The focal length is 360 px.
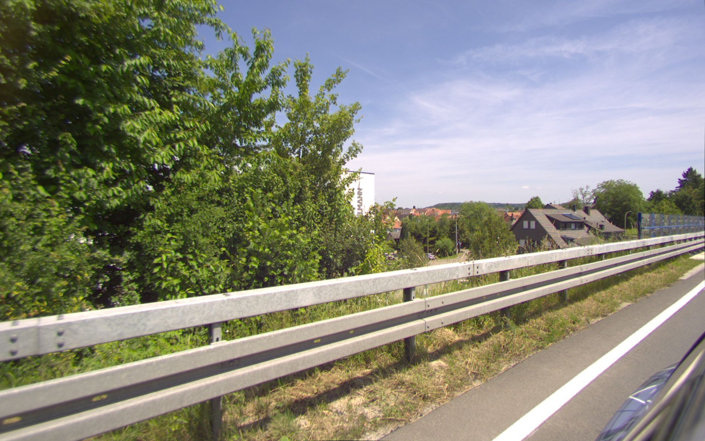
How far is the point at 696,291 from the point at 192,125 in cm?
1033

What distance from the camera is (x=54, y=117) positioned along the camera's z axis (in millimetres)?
4815

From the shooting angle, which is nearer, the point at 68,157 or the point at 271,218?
the point at 68,157

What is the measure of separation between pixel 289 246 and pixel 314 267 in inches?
37.3

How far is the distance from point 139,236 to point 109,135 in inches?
59.1

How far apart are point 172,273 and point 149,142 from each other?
1.91m

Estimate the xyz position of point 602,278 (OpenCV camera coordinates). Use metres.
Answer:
(5.03, 1.17, 7.19)

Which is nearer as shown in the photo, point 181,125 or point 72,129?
point 72,129

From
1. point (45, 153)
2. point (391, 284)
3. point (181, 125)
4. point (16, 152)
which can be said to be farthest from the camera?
point (391, 284)

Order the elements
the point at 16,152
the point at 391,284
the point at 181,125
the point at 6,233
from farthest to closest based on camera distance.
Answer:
the point at 391,284
the point at 181,125
the point at 16,152
the point at 6,233

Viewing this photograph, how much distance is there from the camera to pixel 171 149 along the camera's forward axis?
6376mm

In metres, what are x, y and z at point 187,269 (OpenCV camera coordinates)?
(-2.39, 0.76, 5.44)

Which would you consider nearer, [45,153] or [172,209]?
[45,153]

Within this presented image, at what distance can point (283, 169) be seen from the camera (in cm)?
703

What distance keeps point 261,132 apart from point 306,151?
1.28m

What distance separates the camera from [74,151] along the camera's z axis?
15.9 ft

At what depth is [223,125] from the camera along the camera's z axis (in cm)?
665

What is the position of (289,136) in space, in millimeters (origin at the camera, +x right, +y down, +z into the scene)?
(-1166, -1544, 7340)

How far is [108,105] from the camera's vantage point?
4.79 meters

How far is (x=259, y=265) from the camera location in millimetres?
5649

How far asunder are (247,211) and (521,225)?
6150 centimetres

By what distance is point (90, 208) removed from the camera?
483cm

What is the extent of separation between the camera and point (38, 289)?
12.9 ft
